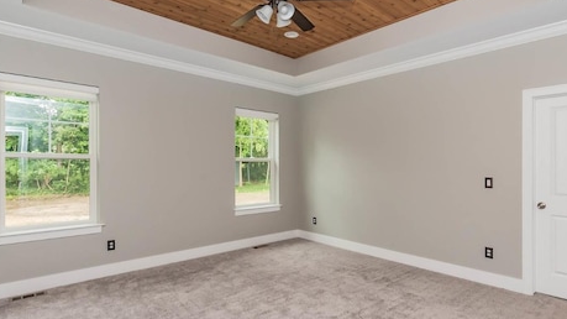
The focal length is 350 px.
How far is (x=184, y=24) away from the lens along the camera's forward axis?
13.0 ft

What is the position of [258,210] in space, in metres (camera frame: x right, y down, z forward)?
(-0.37, 0.77, 5.38)

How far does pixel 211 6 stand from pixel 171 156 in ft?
6.28

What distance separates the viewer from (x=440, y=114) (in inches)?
159

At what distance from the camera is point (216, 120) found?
16.2ft

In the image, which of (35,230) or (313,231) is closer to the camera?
(35,230)

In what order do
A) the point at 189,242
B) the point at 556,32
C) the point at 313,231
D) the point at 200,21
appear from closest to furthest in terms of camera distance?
1. the point at 556,32
2. the point at 200,21
3. the point at 189,242
4. the point at 313,231

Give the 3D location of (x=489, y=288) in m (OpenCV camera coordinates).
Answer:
(2.07, 1.29, 3.47)

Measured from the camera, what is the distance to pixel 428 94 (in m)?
4.13

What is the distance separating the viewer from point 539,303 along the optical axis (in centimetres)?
308

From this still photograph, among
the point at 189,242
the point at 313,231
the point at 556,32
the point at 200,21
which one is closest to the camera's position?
the point at 556,32

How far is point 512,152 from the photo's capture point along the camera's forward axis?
344 cm

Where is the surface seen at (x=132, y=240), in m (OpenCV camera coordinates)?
(-1.75, 0.94, 4.20)

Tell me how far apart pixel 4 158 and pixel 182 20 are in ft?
7.24

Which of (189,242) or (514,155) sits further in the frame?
(189,242)

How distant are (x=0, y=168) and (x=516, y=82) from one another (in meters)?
5.07

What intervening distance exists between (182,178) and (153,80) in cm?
126

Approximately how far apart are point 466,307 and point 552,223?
3.92ft

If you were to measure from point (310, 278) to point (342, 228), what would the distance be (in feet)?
4.87

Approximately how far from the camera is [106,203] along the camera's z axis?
4.01 m

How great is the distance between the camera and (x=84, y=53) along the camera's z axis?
3.86 meters

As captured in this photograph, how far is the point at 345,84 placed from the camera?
201 inches

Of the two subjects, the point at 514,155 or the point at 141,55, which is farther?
the point at 141,55
